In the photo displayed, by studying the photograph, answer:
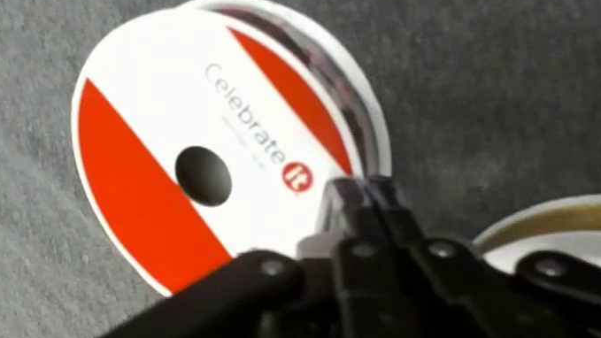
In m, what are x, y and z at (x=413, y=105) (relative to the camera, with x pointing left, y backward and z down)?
(-0.031, -0.181, -0.018)

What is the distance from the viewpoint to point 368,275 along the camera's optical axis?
120 mm

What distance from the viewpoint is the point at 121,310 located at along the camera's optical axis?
27.6 cm

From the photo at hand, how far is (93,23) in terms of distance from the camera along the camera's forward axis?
224 mm

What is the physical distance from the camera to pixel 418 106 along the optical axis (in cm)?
18.1

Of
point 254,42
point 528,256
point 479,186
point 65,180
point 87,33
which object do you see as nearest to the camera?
point 528,256

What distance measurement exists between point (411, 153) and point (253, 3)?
0.063m

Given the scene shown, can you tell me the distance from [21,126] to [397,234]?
0.610ft

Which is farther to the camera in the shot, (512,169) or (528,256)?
(512,169)

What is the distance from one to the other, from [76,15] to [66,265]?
0.115 meters

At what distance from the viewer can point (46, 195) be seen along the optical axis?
0.272 meters

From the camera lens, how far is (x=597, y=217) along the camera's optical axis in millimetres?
153

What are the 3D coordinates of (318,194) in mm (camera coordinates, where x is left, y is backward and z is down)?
(-4, -169, 6)

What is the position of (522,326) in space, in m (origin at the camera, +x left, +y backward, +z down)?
(-0.033, -0.099, 0.023)

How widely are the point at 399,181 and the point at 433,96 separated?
0.028 meters

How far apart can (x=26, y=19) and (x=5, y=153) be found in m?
0.066

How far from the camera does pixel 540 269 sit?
0.407 ft

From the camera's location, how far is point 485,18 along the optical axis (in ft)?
0.540

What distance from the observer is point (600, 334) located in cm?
11.5

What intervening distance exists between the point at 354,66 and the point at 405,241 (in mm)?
63

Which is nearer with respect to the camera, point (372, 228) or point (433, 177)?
point (372, 228)

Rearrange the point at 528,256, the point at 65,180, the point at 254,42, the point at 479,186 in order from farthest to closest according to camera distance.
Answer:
the point at 65,180
the point at 479,186
the point at 254,42
the point at 528,256

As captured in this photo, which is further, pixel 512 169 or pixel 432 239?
pixel 512 169
